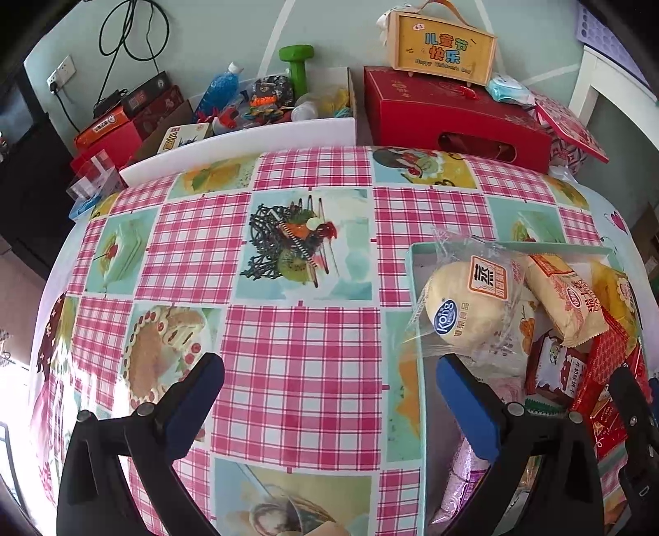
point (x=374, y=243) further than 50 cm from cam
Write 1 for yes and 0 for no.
0
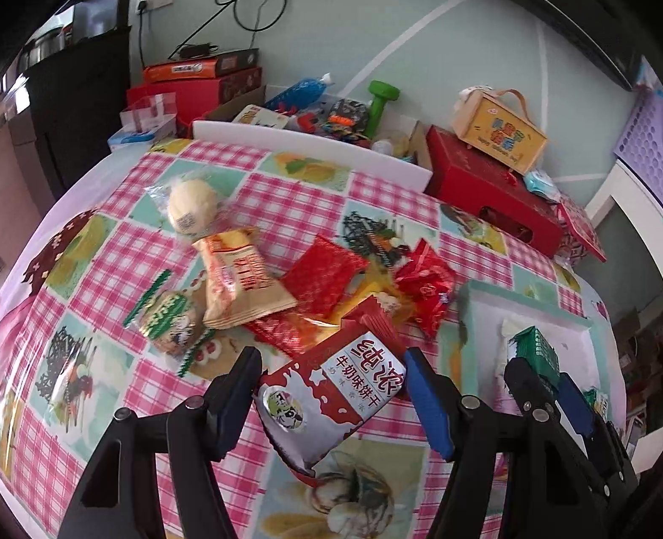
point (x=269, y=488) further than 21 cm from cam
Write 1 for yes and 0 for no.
0
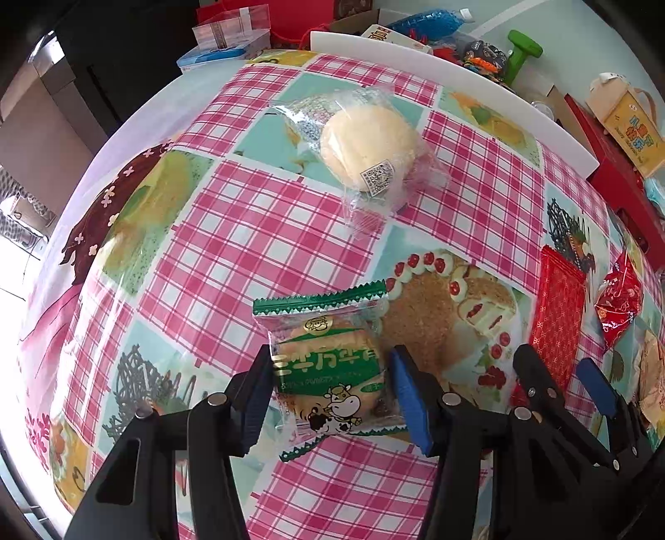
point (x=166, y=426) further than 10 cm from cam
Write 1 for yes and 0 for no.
0
